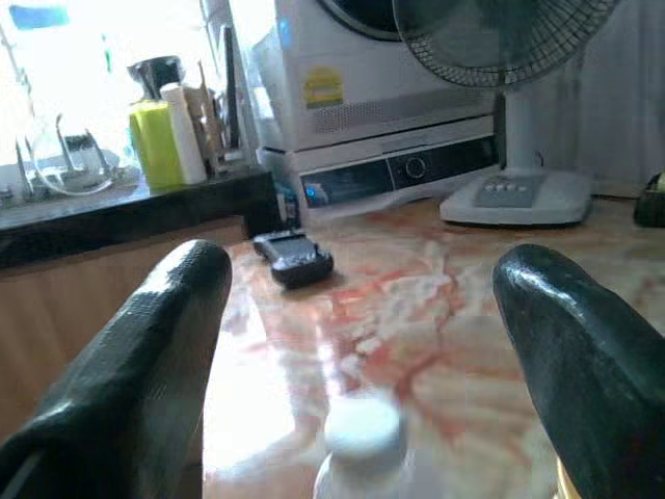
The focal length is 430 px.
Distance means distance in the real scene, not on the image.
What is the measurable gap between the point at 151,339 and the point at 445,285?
1.680 feet

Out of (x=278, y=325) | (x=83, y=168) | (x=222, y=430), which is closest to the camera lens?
(x=222, y=430)

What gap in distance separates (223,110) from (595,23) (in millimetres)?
814

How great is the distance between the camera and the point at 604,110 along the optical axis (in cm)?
88.3

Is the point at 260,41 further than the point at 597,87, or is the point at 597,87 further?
the point at 260,41

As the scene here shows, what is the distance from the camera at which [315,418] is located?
1.153 feet

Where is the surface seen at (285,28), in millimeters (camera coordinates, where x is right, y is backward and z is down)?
(-101, -896, -454)

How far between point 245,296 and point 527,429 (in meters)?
0.417

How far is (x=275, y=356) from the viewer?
45.4cm

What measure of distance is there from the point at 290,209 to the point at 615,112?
760mm

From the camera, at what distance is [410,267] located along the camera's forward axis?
24.14 inches

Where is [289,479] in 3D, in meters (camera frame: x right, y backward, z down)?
(-0.031, -0.296, 0.167)

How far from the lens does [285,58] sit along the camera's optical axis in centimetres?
91.4

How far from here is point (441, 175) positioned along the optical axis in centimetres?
110.1

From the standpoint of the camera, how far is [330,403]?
36.6 cm

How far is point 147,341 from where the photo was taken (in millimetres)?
64

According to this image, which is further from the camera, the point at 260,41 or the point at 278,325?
the point at 260,41

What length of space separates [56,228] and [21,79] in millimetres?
684

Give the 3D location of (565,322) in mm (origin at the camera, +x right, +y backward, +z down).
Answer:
(40, -73, 14)

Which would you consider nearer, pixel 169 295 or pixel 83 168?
pixel 169 295

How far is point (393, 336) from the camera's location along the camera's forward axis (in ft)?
1.480

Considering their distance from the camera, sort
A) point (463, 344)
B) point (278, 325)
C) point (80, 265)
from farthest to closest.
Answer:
point (80, 265)
point (278, 325)
point (463, 344)

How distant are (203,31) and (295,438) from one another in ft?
4.612
